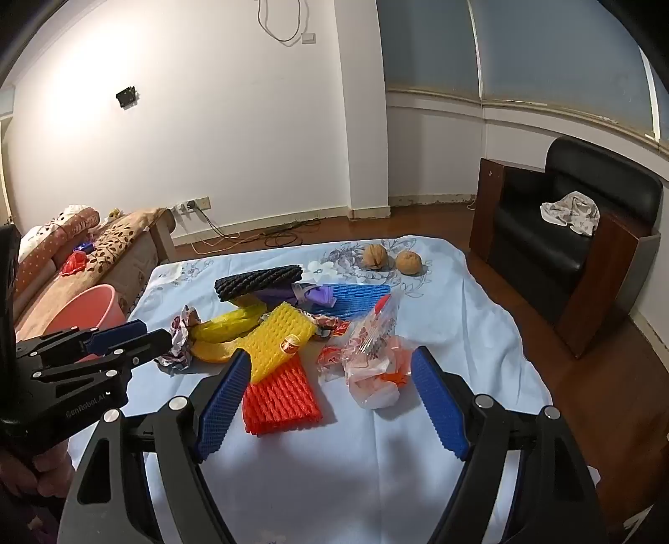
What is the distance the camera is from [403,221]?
174.4 centimetres

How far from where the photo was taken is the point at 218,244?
1.665m

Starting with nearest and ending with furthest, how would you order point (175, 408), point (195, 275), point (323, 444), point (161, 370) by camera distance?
point (175, 408)
point (323, 444)
point (161, 370)
point (195, 275)

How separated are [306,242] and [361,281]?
1247 mm

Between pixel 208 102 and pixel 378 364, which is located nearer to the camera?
pixel 378 364

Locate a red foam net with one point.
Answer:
(280, 398)

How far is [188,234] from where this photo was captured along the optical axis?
5.559ft

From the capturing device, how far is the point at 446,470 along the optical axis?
0.141 meters

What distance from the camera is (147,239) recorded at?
2.612ft

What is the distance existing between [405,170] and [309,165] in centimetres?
76.3

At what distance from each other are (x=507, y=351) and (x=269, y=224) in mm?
1761

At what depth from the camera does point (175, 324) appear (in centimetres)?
26.6

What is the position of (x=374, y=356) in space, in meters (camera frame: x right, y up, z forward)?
(0.031, -0.054, 0.187)

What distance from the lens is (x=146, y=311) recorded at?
1.042 ft

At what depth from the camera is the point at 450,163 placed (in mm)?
1831

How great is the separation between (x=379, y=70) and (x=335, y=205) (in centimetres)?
103.3

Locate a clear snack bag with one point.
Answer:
(372,360)

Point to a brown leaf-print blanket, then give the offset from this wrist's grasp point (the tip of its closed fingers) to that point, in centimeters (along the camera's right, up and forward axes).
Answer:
(126, 243), offset (-68.7, 17.1, 51.5)

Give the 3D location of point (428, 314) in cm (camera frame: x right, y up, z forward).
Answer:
(11.1, -3.6, 28.2)
